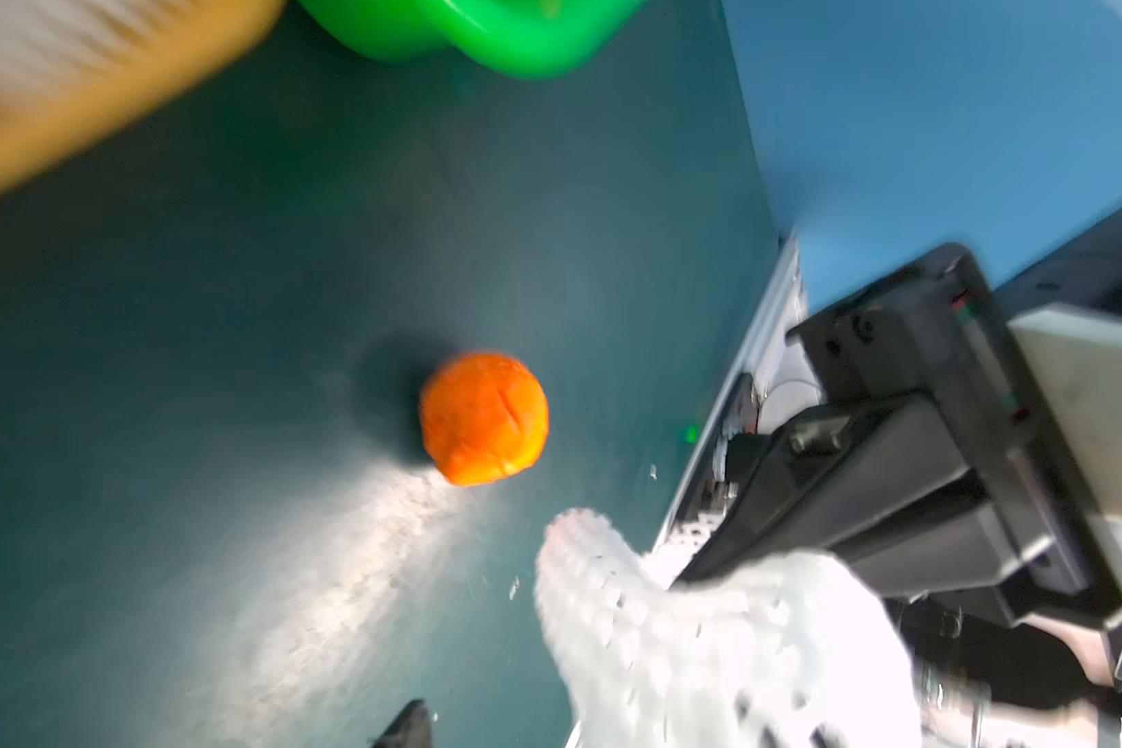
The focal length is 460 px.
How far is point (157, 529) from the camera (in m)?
0.162
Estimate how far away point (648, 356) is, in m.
0.373
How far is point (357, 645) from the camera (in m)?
0.219
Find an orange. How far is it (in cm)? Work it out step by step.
Position in the image: (483, 397)
Edges: (421, 425), (547, 410)
Apparent span = sqrt((547 - 421)^2 + (425 - 410)^2) = 127 px
True span ≈ 6.2 cm
Distance from the camera = focal length * true span / apparent span = 460 * 6.2 / 127 = 22.5 cm
